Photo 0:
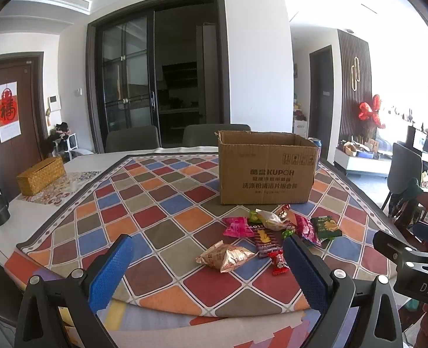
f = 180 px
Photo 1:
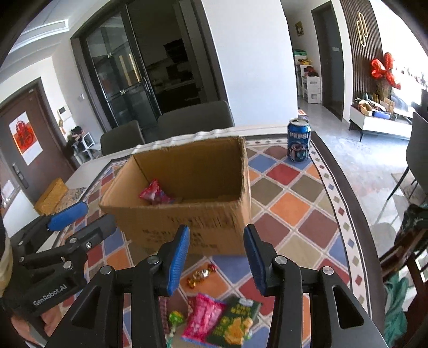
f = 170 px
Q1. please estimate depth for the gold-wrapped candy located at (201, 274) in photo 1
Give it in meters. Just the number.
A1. 0.239

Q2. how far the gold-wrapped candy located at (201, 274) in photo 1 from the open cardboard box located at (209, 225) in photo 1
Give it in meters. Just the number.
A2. 0.107

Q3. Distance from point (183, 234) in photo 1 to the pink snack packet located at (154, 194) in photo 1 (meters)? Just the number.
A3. 0.269

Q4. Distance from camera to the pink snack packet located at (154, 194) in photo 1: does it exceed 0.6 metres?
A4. nope

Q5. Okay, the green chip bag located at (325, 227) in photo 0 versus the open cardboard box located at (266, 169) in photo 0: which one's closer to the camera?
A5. green chip bag

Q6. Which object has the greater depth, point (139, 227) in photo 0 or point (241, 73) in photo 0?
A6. point (241, 73) in photo 0

